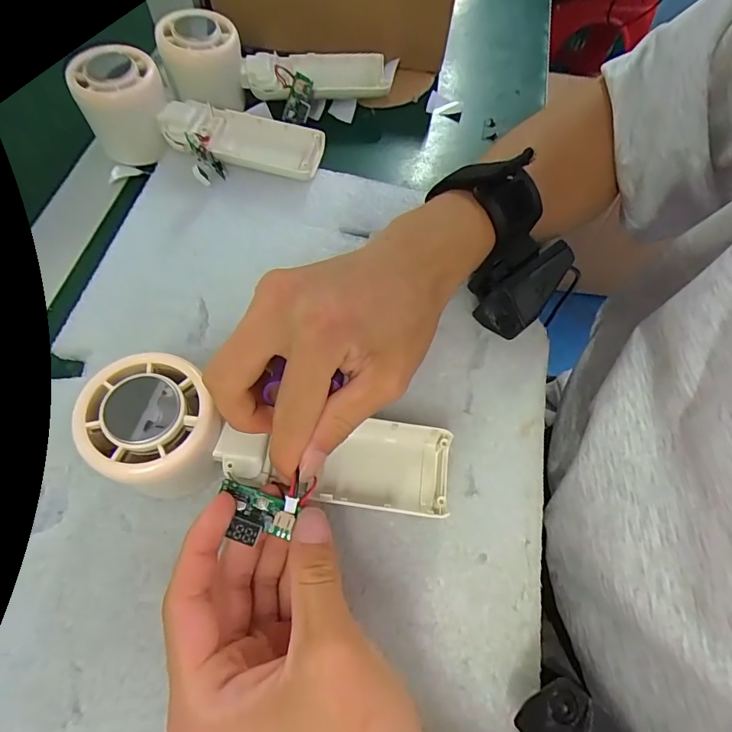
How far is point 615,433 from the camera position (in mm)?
238

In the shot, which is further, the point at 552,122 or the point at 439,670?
the point at 552,122

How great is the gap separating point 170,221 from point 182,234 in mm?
14

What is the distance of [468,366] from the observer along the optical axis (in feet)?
0.859

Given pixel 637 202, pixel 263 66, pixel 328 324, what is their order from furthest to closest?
pixel 263 66, pixel 637 202, pixel 328 324

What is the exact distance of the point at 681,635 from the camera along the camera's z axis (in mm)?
181

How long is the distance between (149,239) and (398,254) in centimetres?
17.8

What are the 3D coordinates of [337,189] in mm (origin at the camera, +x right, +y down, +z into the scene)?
(-20, -123, 310)

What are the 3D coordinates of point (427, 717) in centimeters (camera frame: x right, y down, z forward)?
(2.7, 15.2, 19.3)

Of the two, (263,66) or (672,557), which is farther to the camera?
(263,66)

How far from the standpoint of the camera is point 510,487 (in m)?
0.234

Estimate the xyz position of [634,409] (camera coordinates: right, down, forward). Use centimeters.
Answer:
(14.3, 2.3, 23.7)

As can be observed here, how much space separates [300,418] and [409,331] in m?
0.059

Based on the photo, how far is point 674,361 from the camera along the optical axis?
0.715 ft

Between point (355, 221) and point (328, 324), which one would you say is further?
point (355, 221)

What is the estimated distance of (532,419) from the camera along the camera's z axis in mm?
250

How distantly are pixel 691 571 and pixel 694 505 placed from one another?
2.8 centimetres

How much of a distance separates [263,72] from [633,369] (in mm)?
324

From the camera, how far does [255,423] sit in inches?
7.64

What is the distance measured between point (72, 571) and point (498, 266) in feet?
0.864

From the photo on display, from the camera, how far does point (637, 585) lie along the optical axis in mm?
201

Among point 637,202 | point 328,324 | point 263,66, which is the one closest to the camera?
point 328,324

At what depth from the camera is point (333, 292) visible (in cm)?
17.5
